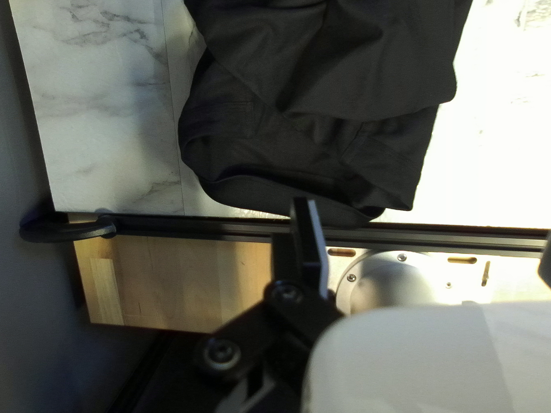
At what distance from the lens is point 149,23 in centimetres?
38.3

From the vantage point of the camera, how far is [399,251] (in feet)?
1.40

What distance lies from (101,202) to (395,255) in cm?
32.2

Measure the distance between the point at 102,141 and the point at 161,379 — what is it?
1.781 ft

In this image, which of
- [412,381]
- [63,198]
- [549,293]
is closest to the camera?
[412,381]

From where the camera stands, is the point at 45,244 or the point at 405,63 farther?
the point at 45,244

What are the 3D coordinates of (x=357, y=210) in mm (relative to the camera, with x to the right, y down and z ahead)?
(73, 4, 374)

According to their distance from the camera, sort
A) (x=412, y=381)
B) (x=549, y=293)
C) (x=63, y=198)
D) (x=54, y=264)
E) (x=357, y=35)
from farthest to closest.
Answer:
(x=54, y=264), (x=63, y=198), (x=549, y=293), (x=357, y=35), (x=412, y=381)

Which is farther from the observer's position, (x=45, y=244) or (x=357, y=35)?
(x=45, y=244)

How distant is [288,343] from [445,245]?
1.168 ft

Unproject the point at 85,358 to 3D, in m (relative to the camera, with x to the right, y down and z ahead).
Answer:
(-0.273, 0.218, 0.576)

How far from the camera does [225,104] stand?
1.155 feet

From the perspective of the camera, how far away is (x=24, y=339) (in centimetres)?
45.9

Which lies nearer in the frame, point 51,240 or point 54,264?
point 51,240

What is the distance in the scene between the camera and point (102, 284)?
0.51 meters

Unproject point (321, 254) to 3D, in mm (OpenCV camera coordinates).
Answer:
(12, 13, 112)

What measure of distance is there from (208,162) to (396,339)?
1.034ft

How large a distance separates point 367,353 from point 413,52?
308 millimetres

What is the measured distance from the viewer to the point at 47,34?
39.8 cm

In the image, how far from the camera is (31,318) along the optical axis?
470mm

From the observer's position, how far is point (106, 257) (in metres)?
0.49

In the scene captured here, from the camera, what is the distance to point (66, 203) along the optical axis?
0.46 meters

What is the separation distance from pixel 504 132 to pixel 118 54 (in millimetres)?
362
